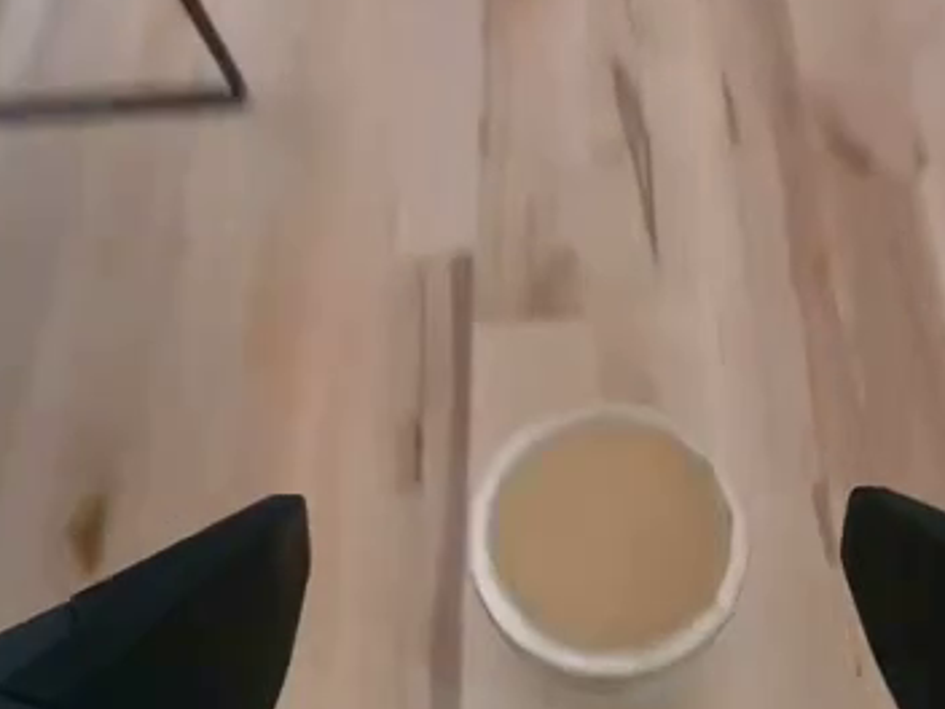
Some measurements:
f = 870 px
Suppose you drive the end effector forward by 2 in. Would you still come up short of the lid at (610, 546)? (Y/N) Y
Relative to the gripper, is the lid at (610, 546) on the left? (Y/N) N
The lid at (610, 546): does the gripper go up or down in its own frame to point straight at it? down
